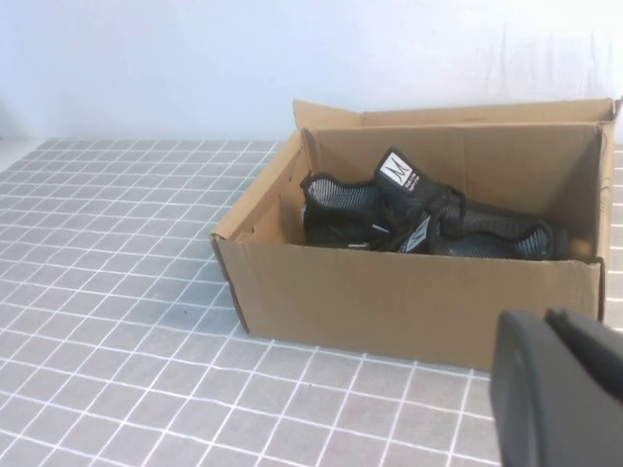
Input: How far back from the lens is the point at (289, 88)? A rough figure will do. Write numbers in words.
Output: ninety-four centimetres
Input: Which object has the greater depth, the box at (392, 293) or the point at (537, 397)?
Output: the box at (392, 293)
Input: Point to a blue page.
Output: no blue page in this image
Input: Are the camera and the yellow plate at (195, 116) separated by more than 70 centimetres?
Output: no yellow plate visible
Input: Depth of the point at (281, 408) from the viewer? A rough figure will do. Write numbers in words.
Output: fifty-three centimetres
